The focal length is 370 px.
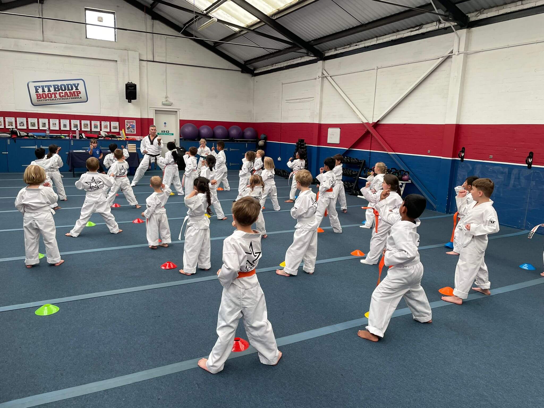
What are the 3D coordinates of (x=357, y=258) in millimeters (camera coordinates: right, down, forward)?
(1533, 975, 6570)

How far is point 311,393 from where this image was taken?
307 centimetres

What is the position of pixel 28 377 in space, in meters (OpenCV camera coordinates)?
(-2.06, 1.47, 3.10)

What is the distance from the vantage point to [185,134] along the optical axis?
17672 mm

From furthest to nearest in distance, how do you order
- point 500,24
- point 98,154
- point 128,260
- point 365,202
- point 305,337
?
point 98,154 > point 365,202 > point 500,24 > point 128,260 > point 305,337

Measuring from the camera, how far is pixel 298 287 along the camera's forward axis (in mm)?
5195

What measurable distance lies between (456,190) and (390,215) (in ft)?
6.89

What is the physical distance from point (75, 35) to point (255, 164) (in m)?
10.9

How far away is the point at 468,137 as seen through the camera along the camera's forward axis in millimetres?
9953

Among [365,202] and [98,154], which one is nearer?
[365,202]

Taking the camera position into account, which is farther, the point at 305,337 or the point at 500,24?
the point at 500,24

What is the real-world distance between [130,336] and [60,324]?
33.5 inches

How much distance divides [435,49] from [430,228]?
534 centimetres

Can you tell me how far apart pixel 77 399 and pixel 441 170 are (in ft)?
34.0

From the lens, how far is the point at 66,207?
943 cm

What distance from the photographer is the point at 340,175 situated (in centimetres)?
984

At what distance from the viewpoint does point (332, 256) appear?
261 inches

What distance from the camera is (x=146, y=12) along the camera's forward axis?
16.5 metres

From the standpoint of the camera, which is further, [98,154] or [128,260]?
[98,154]

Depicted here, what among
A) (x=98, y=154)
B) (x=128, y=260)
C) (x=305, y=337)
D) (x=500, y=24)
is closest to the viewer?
(x=305, y=337)

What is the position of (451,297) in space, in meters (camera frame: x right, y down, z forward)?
(2.45, 1.27, 4.98)

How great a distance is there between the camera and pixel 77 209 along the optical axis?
367 inches

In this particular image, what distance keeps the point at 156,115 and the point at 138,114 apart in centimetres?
92
